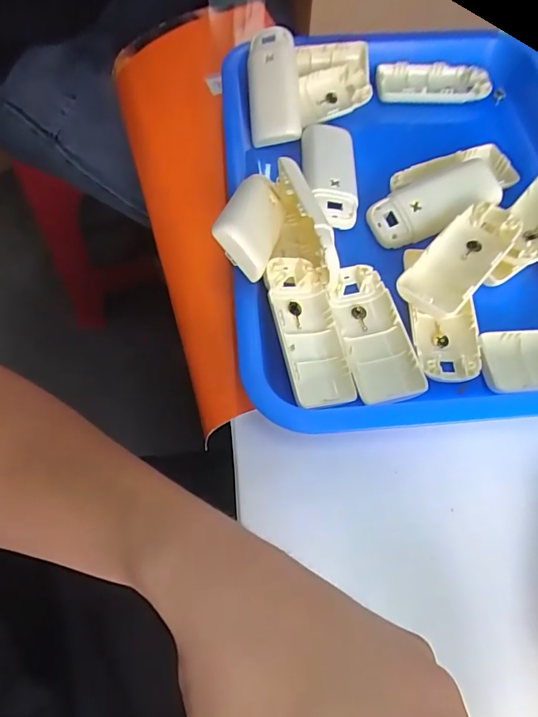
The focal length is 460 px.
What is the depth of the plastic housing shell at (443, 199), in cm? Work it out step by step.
Edges: (371, 231), (495, 177)
True size ≈ 10.8 cm
Apparent size = √((495 − 371)² + (231 − 177)²) = 135 px
Distance from the camera = focal length × true size / apparent size = 460 × 10.8 / 135 = 36.8 cm
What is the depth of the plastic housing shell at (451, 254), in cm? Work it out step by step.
Edges: (507, 210), (415, 309)
True size ≈ 9.8 cm
Apparent size = √((507 − 415)² + (309 − 210)²) = 135 px
Distance from the camera = focal length × true size / apparent size = 460 × 9.8 / 135 = 33.4 cm
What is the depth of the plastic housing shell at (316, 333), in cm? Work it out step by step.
Edges: (288, 257), (329, 406)
True size ≈ 10.4 cm
Apparent size = √((329 − 288)² + (406 − 257)²) = 155 px
Distance from the camera = focal length × true size / apparent size = 460 × 10.4 / 155 = 30.9 cm
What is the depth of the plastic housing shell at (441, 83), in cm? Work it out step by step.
Edges: (376, 83), (492, 83)
True size ≈ 11.4 cm
Apparent size = 492 − 376 = 116 px
Distance from the camera = focal length × true size / apparent size = 460 × 11.4 / 116 = 45.2 cm
